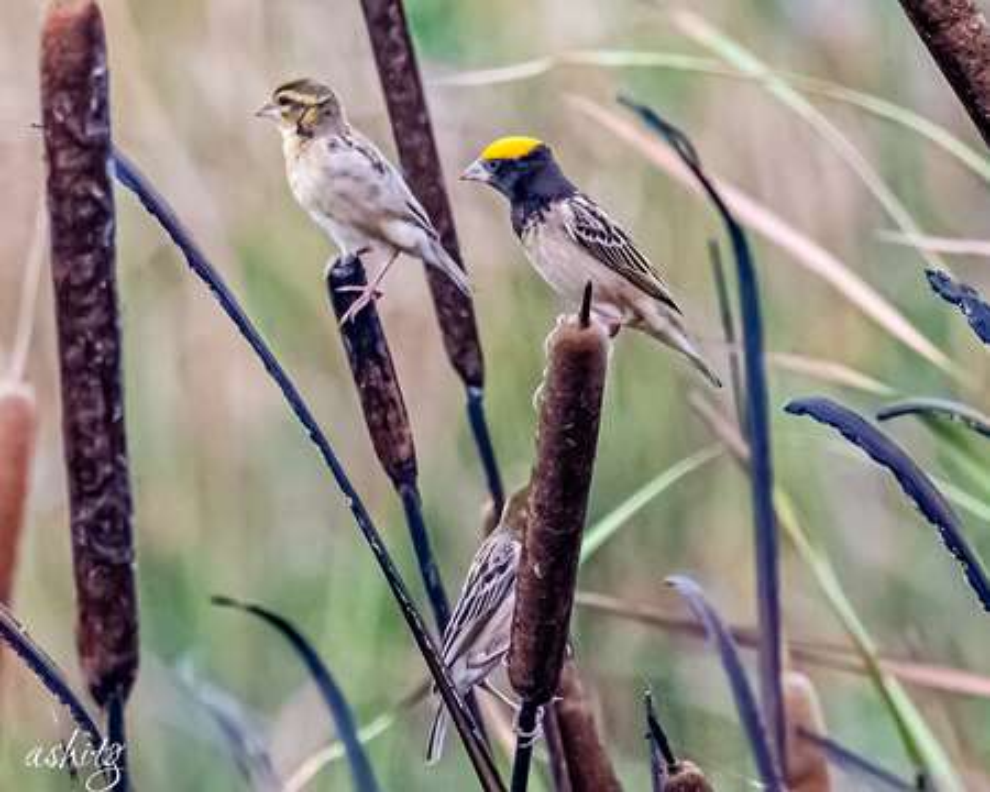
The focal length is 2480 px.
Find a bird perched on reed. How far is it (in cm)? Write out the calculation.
Position in the image: (482, 612)
Opposite edges: (432, 762), (526, 487)
Apparent span = √((526 - 432)² + (762 - 487)²) = 291 px
Real span ≈ 12.0 cm
Distance from the camera = focal length · real span / apparent span = 2480 · 12.0 / 291 = 102.3 cm
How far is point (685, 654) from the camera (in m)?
1.24
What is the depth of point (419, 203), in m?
1.06
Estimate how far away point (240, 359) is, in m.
1.23
